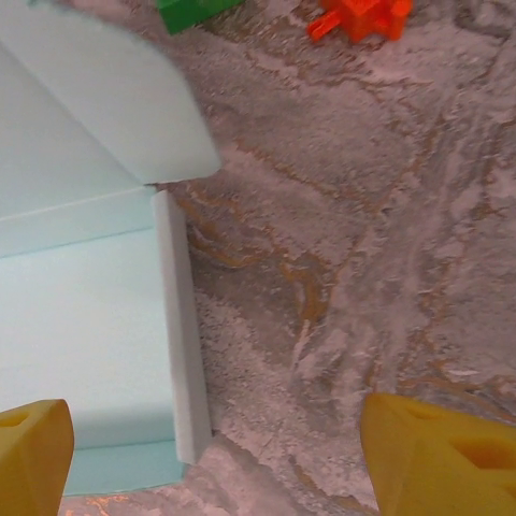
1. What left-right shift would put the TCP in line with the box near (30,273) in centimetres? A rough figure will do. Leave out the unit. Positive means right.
-9
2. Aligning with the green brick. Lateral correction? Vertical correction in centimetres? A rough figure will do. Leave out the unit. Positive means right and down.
[-2, -9]
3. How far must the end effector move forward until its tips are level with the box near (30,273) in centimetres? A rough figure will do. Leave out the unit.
12
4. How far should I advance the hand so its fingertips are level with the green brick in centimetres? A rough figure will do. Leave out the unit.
18
